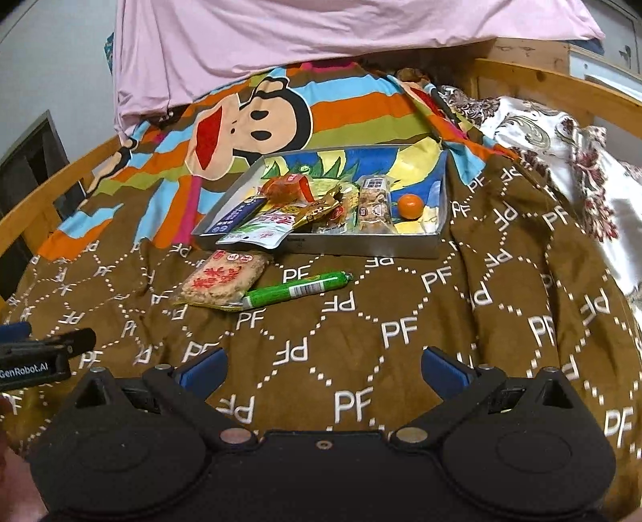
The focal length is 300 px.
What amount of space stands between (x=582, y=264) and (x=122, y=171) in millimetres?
906

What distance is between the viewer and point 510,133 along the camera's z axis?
38.9 cm

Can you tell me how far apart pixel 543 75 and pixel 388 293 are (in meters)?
0.55

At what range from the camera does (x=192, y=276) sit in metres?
0.31

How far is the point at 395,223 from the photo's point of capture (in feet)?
1.19

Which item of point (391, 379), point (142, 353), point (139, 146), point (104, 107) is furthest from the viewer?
point (104, 107)

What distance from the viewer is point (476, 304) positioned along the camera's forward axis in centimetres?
22.8

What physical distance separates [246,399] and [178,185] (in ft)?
1.57

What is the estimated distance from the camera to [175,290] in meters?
0.32

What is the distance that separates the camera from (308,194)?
430 millimetres

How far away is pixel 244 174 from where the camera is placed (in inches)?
20.67

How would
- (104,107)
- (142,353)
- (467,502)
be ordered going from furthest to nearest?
(104,107)
(142,353)
(467,502)

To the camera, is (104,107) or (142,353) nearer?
(142,353)

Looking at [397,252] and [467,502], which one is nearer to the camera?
[467,502]

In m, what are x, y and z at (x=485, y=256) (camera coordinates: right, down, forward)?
(0.169, -0.021, 0.283)

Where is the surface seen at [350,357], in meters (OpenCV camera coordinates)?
(0.021, 0.069, 0.246)

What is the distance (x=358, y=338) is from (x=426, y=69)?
3.068 feet

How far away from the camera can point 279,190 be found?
439mm

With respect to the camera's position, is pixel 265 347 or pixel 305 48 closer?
pixel 265 347

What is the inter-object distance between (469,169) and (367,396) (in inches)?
14.12

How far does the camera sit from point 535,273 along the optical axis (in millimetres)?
232

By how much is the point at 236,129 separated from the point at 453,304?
592mm

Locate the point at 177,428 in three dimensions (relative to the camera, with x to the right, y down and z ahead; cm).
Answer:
(-3.2, 3.3, 5.3)
